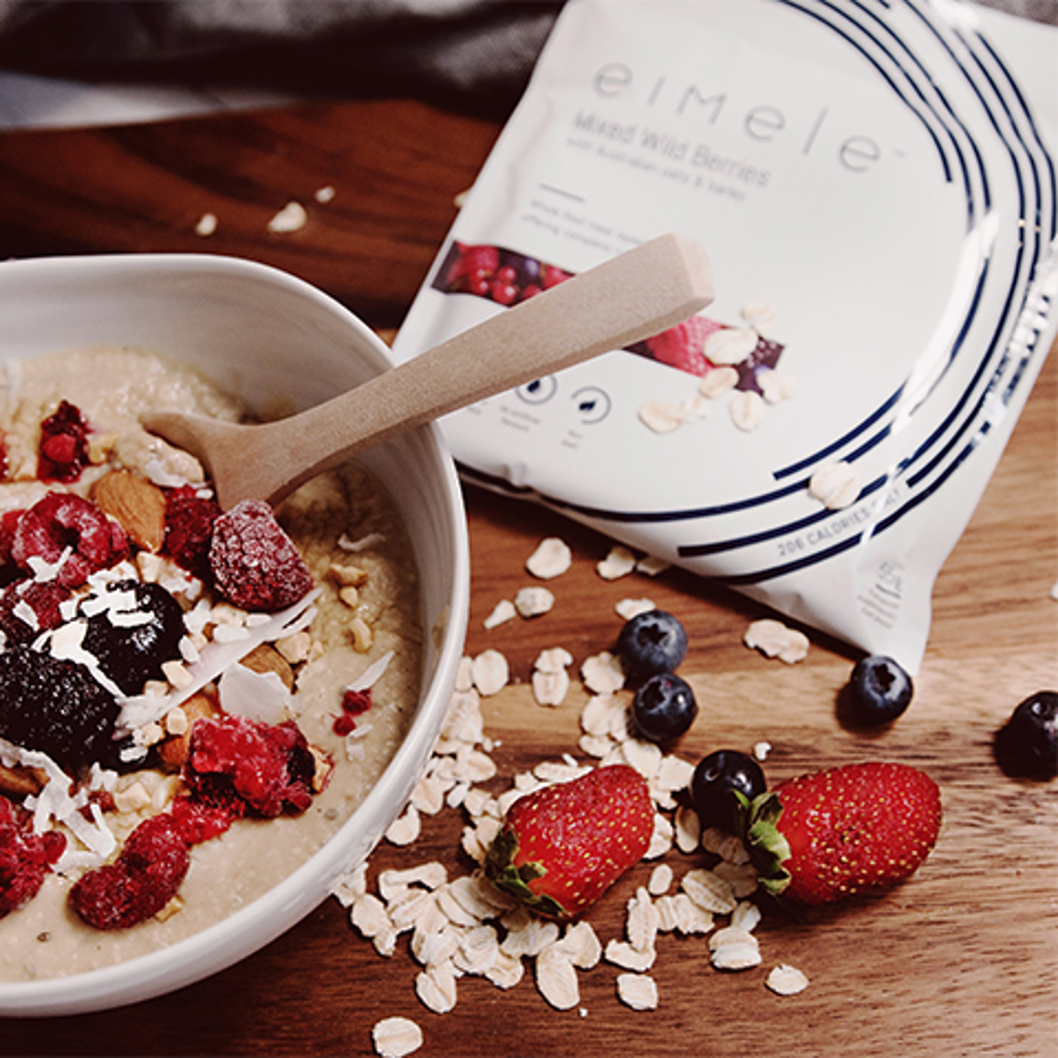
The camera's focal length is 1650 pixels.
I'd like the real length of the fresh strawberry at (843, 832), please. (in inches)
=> I make the fresh strawberry at (843, 832) about 1.4 in.
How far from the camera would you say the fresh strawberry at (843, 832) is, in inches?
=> 12.0 in, roughly.
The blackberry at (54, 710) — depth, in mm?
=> The camera is 281 mm from the blackberry at (54, 710).
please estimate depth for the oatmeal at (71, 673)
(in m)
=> 0.283 m.
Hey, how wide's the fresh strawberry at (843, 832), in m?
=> Around 0.023 m, I'd say.
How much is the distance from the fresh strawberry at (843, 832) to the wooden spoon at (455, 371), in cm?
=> The distance is about 11.2 cm.
